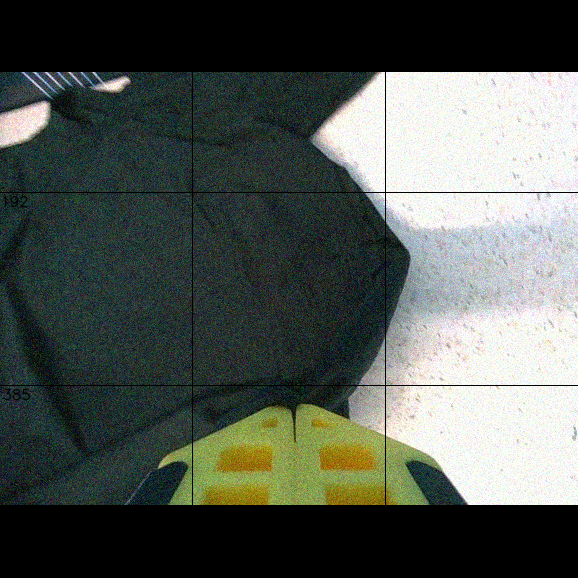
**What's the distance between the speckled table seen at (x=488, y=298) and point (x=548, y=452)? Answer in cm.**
About 10.4 centimeters

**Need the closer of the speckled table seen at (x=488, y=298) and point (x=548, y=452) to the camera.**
Point (x=548, y=452)

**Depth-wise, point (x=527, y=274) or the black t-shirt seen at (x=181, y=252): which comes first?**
Point (x=527, y=274)

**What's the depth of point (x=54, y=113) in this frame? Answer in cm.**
About 47.9 centimeters

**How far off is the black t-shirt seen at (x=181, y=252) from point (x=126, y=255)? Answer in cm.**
About 7.1 centimeters

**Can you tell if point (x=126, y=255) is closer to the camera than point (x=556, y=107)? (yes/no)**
No

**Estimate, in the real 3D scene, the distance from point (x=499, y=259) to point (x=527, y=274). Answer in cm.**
About 2.1 centimeters

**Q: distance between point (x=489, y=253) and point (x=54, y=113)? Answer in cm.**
About 56.3 centimeters

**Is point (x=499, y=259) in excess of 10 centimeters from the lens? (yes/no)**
Yes

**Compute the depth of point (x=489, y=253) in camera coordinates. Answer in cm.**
About 26.7 centimeters

